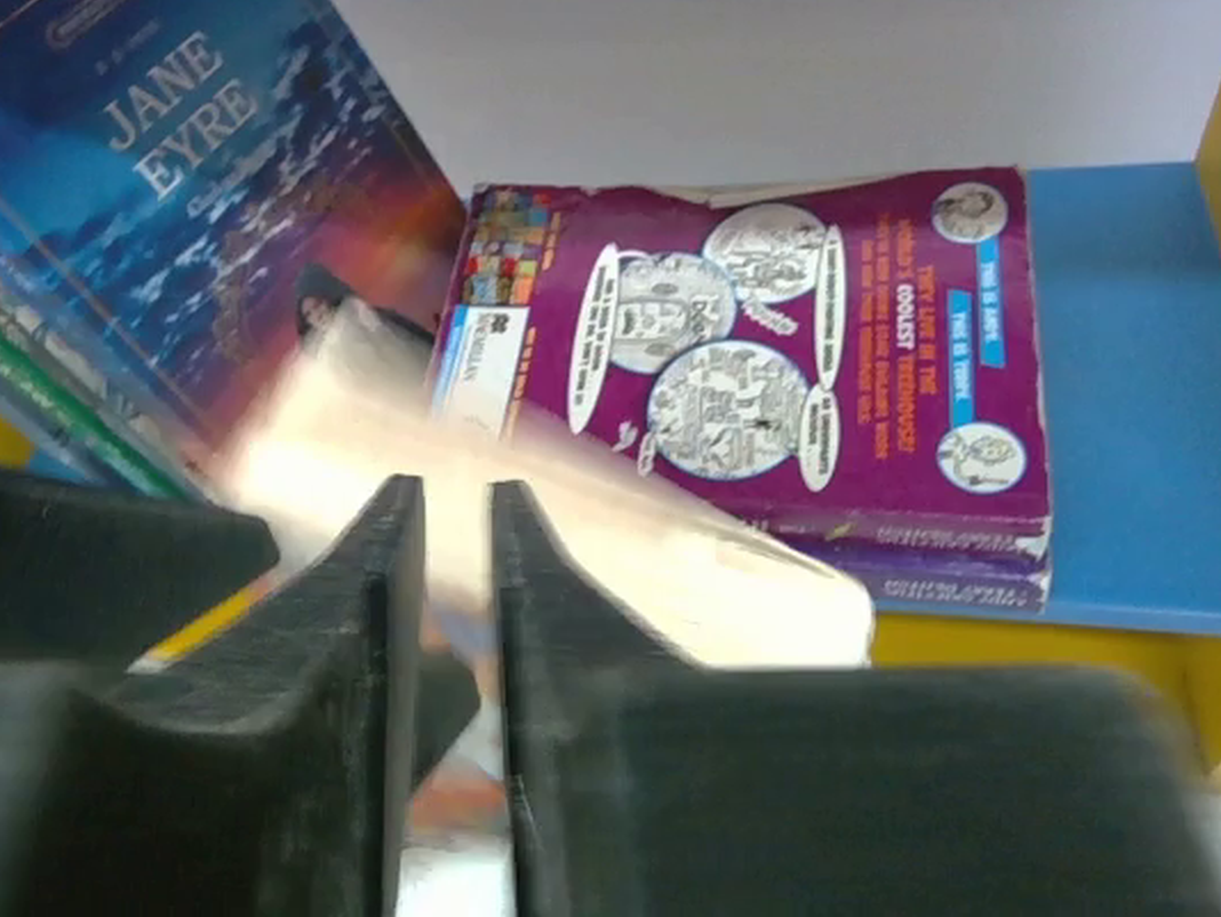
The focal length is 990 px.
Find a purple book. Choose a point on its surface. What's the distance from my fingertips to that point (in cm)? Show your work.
Where the fingertips would meet: at (449, 497), depth ≈ 14.9 cm
Purple book: at (780, 335), depth ≈ 32.5 cm
Ahead = object depth − fingertip depth = 32.5 − 14.9 = 17.6 cm
Right of the fingertips ≈ 10.0 cm
Down from the fingertips ≈ -3.2 cm
Distance = √(ahead² + right² + down²) = √(17.6² + 10.0² + (-3.2)²) = 20.5 cm
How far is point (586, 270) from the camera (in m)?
0.363
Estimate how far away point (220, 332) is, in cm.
33.8
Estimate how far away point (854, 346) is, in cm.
31.5
